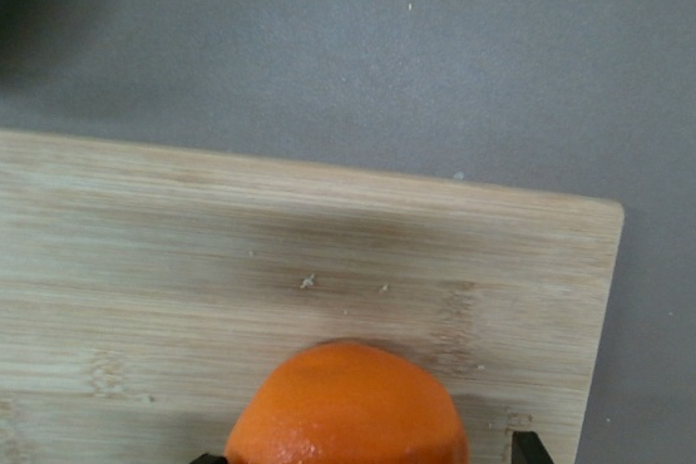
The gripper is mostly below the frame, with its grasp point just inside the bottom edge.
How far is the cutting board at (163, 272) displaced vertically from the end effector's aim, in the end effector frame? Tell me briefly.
5.7 cm up relative to the gripper axis.
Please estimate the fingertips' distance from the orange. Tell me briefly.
roughly 3.6 cm
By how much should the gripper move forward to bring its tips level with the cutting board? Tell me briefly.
Around 0.7 cm forward.
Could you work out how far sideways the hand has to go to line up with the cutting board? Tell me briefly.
Looks like 7.1 cm left.
